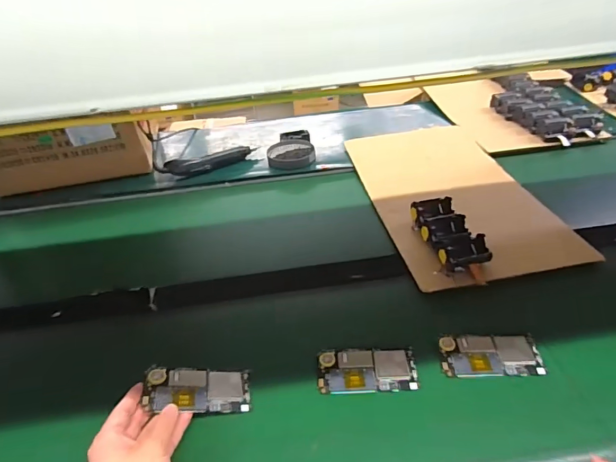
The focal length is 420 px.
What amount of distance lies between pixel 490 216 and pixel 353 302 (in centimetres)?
31.0

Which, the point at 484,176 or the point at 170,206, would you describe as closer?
the point at 484,176

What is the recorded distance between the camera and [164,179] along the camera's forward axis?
1.059m

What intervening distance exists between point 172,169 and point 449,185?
1.961 feet

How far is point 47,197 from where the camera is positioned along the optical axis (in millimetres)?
949

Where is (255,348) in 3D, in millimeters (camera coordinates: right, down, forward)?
(-86, 192, 689)

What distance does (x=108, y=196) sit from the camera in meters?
0.988

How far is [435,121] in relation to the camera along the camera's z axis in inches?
44.18

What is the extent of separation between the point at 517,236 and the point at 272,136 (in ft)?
2.122

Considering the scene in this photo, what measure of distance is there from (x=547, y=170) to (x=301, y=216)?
0.578m

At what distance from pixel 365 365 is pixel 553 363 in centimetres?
23.4

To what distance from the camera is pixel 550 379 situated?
0.519m

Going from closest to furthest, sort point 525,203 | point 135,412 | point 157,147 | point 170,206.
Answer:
point 135,412, point 525,203, point 170,206, point 157,147

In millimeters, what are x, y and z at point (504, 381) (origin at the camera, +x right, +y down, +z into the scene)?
(241, 184, 520)

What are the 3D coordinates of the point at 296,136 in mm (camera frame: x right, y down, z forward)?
(-28, -236, 1057)

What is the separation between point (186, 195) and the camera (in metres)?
1.020

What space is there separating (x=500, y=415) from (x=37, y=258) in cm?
111.6

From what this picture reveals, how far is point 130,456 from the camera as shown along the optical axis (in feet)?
1.285

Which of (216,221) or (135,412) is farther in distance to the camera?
(216,221)

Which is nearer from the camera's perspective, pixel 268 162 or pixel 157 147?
pixel 268 162

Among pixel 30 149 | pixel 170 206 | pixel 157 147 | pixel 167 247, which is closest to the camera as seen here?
pixel 30 149

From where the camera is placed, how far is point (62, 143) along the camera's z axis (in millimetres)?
895

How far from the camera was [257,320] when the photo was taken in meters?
0.697
